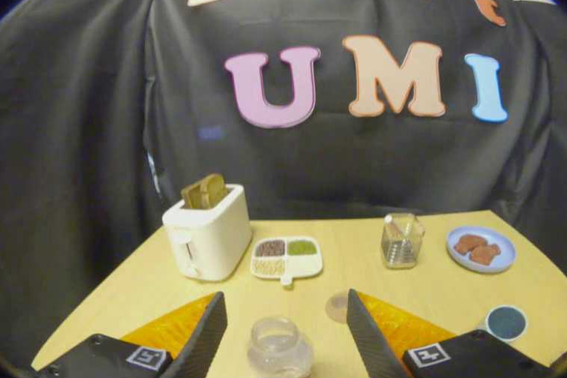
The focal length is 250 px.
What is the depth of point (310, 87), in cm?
63.5
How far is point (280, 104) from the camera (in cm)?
66.3
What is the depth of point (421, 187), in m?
0.745
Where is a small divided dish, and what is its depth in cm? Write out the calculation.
Location: (285, 256)
Edges: (250, 262), (322, 262)
Span in pixels = 322 - 250 = 72 px
Actual span: about 14.9 cm
Distance = focal length * actual span / span in pixels = 250 * 14.9 / 72 = 51.7 cm
